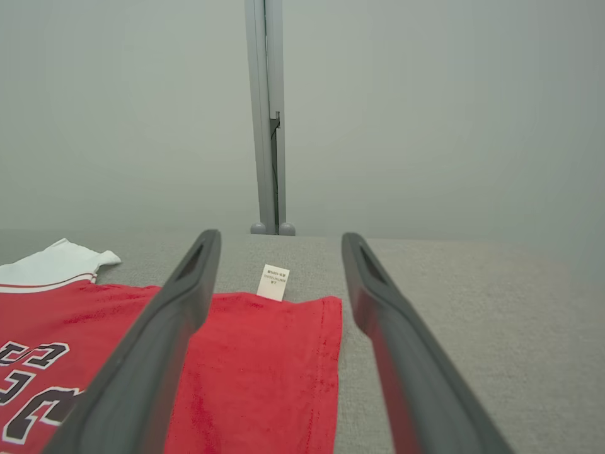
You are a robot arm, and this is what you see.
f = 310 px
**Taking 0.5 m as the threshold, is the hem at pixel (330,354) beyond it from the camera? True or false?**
False

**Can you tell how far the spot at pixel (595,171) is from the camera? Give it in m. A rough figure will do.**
0.65 m

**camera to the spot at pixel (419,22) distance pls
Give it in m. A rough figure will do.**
0.56 m

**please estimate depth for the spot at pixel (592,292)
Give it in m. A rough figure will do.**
0.34 m

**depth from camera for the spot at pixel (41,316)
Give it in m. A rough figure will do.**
0.27 m

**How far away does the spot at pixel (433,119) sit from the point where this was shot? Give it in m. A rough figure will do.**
0.63 m

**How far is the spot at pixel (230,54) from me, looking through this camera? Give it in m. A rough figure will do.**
0.60 m

